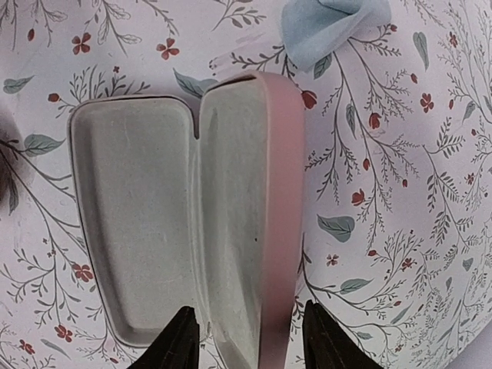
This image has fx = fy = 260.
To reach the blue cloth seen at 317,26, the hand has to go right.
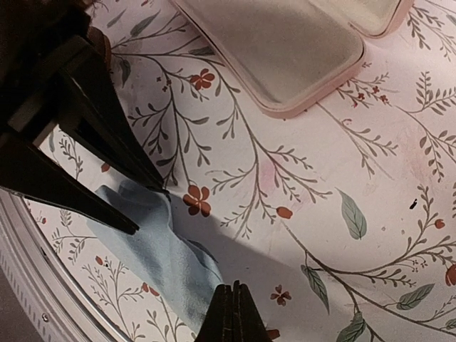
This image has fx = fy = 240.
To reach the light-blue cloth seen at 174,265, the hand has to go left.
